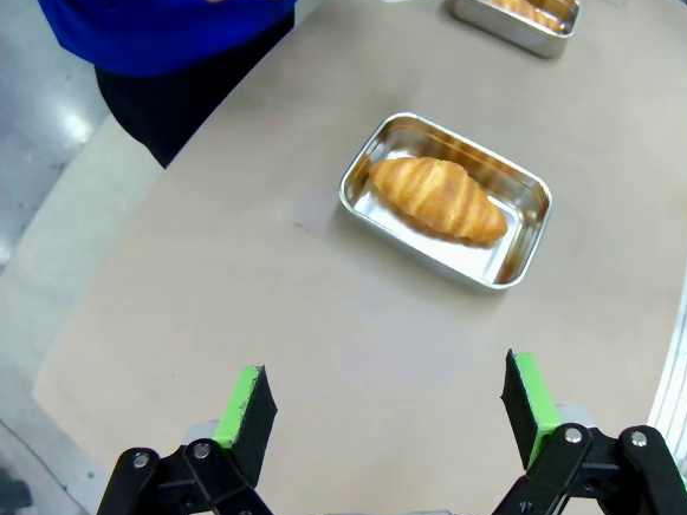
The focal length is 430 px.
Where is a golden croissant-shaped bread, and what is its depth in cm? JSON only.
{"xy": [432, 190], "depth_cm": 40.3}
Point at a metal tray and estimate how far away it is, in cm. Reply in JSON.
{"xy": [494, 267], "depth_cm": 42.0}
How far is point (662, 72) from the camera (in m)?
0.57
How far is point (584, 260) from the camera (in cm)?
43.4
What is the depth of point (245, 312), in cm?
38.9
